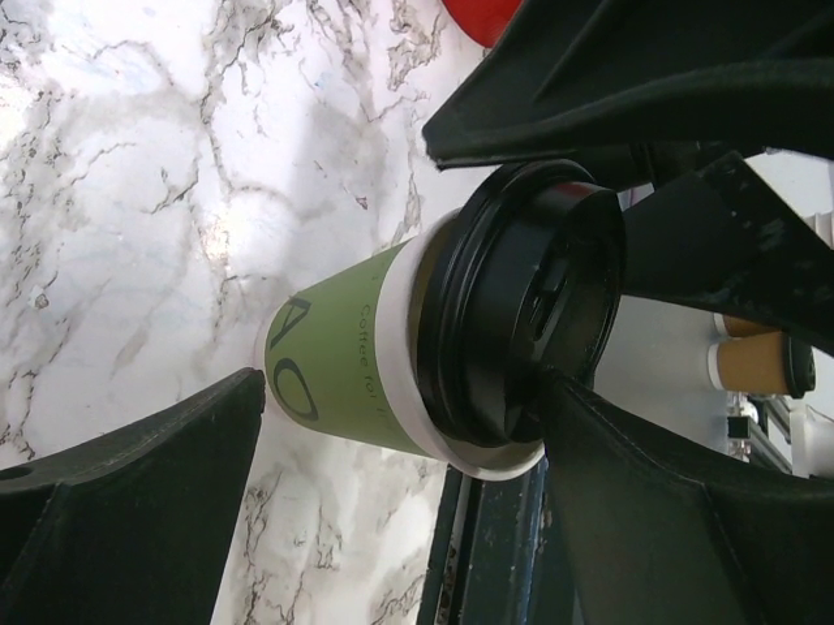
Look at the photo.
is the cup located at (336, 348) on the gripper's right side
No.
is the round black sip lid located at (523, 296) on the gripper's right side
Yes.
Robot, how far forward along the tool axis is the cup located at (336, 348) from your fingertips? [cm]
1.4
